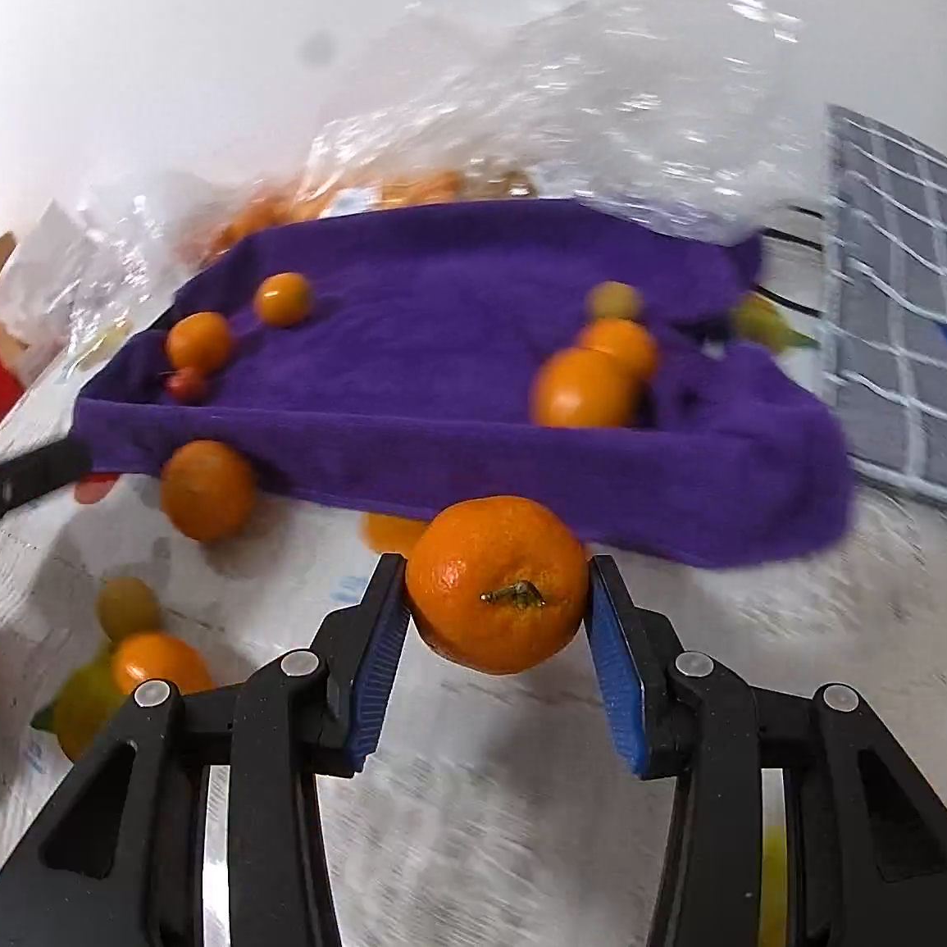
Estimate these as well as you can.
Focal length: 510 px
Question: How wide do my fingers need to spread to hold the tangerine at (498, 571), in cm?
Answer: 4.0

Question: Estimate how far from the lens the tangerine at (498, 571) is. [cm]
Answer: 10.2

